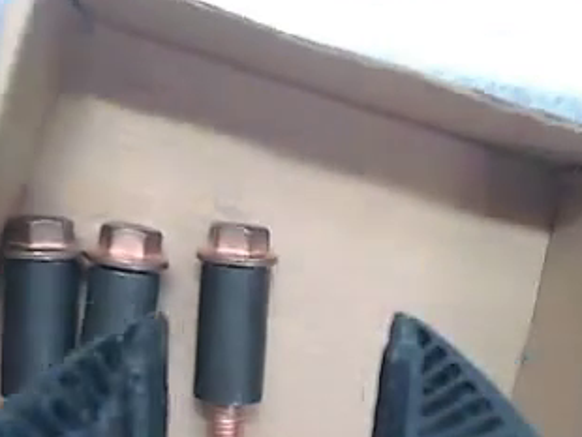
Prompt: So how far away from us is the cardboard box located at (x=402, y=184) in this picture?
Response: The camera is separated from the cardboard box located at (x=402, y=184) by 23.0 cm.

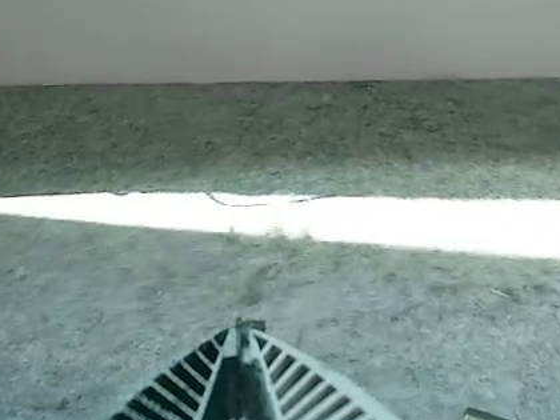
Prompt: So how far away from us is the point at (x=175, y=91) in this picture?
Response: The camera is separated from the point at (x=175, y=91) by 46.1 cm.

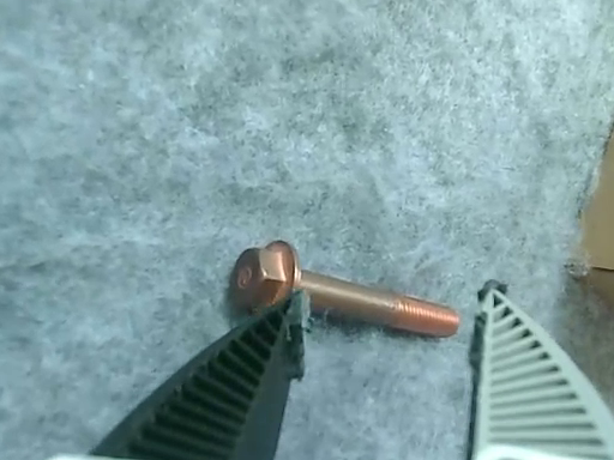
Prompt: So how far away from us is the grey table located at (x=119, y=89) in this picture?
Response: The camera is separated from the grey table located at (x=119, y=89) by 11.7 cm.

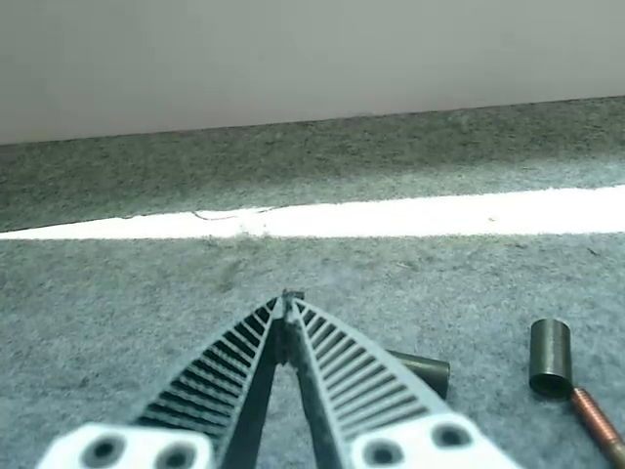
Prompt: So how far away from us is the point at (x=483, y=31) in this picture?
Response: The camera is separated from the point at (x=483, y=31) by 39.5 cm.

